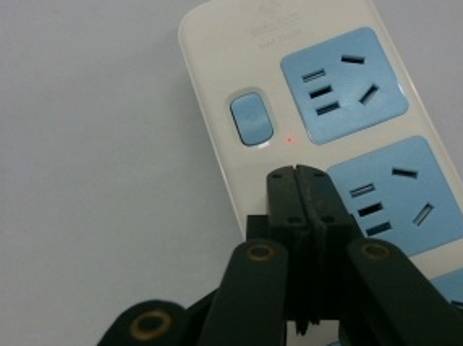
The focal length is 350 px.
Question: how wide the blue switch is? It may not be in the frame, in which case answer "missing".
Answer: 1.2 cm.

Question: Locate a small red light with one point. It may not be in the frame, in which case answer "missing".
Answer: (x=288, y=141)

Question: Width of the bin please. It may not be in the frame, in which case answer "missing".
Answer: missing

